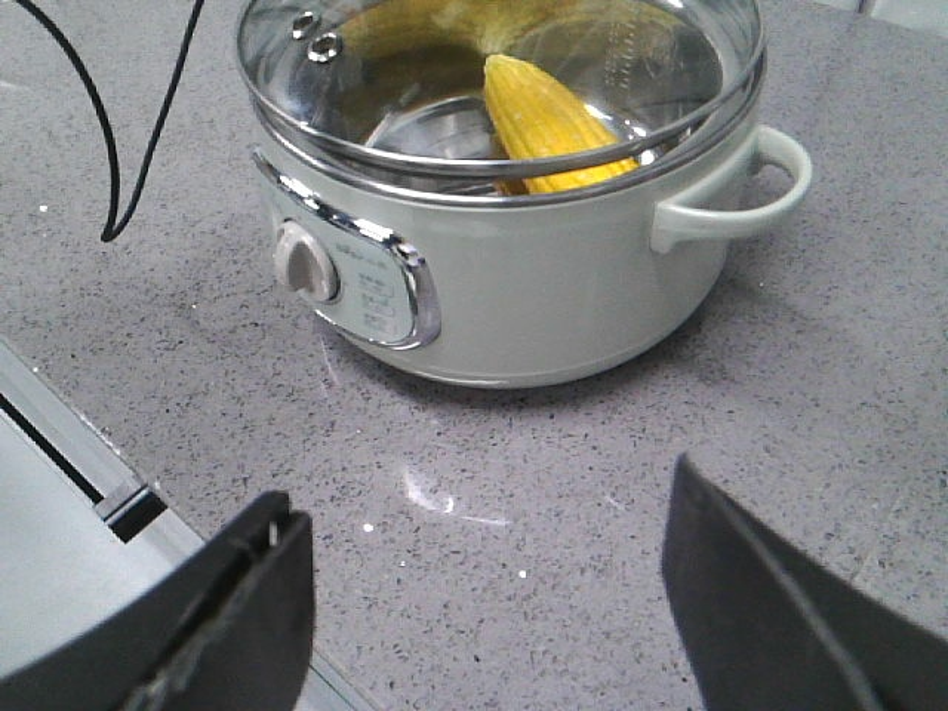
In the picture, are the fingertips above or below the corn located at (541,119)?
Below.

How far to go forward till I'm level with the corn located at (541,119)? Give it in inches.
11.7

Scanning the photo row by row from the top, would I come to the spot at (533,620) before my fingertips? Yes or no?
No.

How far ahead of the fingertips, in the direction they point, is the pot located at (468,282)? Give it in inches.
7.4

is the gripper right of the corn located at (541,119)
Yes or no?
No.

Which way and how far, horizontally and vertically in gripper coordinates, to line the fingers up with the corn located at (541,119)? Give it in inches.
1.3 right and 1.7 up

